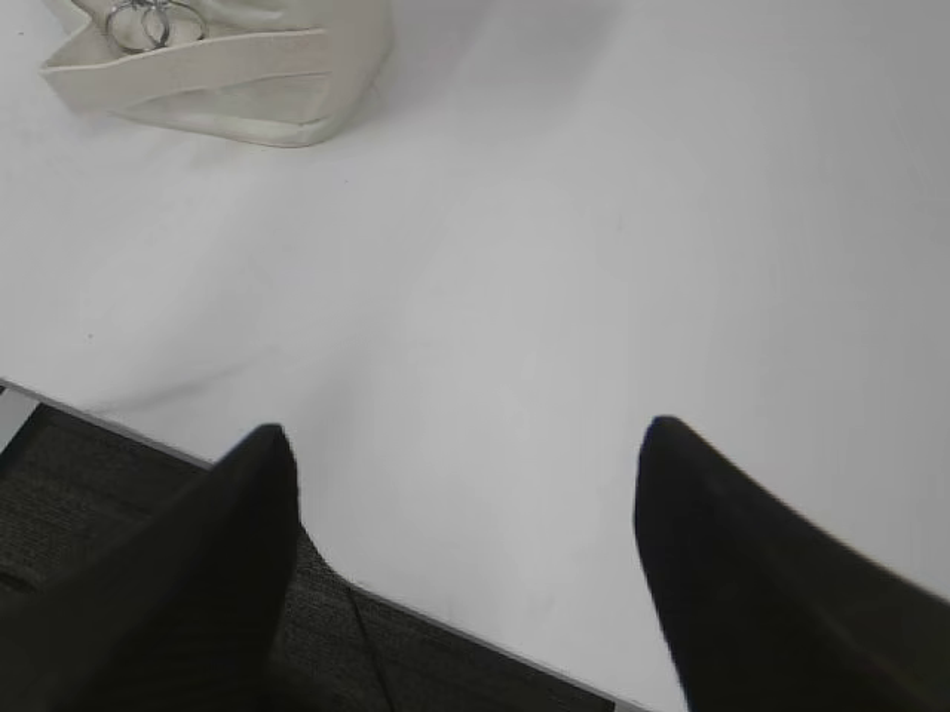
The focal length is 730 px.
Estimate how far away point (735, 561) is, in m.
0.08
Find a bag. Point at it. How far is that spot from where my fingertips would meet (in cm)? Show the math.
Where the fingertips would meet: at (471, 481), depth ≈ 12.1 cm
Bag: at (282, 70), depth ≈ 39.1 cm
Forward = object depth - fingertip depth = 39.1 - 12.1 = 27.0 cm
Right of the fingertips ≈ -10.3 cm
Down from the fingertips ≈ -16.4 cm
Distance = √(forward² + right² + down²) = √(27.0² + (-10.3)² + (-16.4)²) = 33.2 cm
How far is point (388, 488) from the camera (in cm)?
33.5
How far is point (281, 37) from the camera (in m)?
0.37
